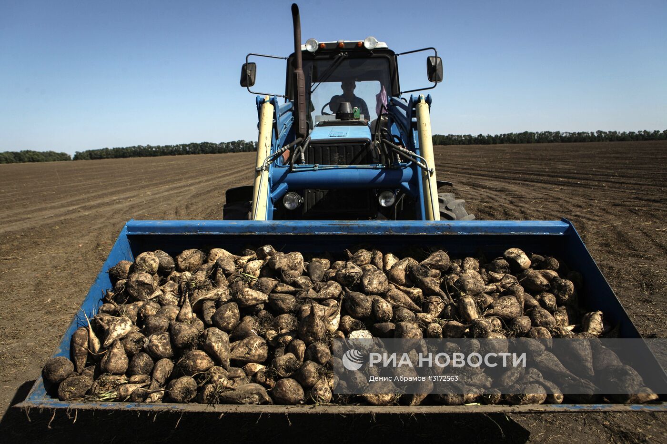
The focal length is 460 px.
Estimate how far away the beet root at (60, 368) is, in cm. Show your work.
Opposite edges: (42, 369), (73, 369)
Actual span ≈ 18.2 cm
Span in the image = 73 − 42 = 31 px
Depth = focal length × actual span / span in the image = 460 × 18.2 / 31 = 270.1 cm
